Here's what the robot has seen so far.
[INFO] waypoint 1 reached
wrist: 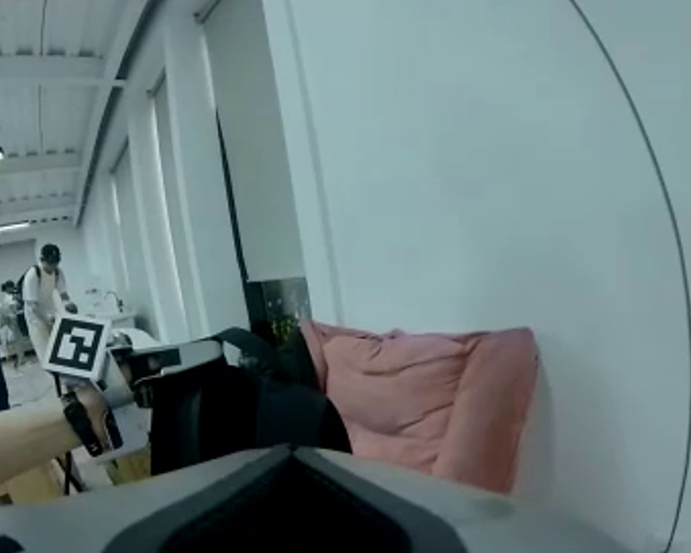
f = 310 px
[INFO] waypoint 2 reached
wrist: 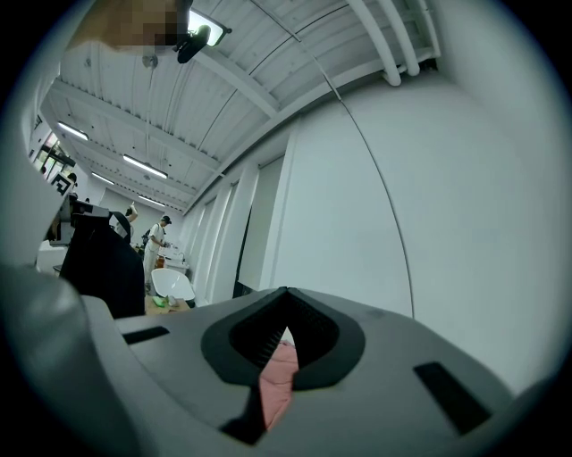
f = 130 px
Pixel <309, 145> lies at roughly 100.9cm from the camera.
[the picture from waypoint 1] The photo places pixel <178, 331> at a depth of 222.0cm.
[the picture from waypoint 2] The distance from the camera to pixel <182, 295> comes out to 160.8cm.
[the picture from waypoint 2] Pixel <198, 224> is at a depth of 363.8cm.
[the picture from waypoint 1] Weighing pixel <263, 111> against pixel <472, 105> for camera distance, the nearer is pixel <472, 105>.
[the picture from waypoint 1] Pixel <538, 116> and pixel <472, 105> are 13.1cm apart.
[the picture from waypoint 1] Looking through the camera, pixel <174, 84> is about 134.4cm away.
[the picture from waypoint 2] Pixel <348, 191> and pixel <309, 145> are 60.9cm apart.
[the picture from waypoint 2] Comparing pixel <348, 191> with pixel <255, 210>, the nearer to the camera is pixel <348, 191>.
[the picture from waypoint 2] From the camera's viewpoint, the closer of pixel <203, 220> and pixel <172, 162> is pixel <172, 162>.
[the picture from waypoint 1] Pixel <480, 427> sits 51.7cm from the camera.
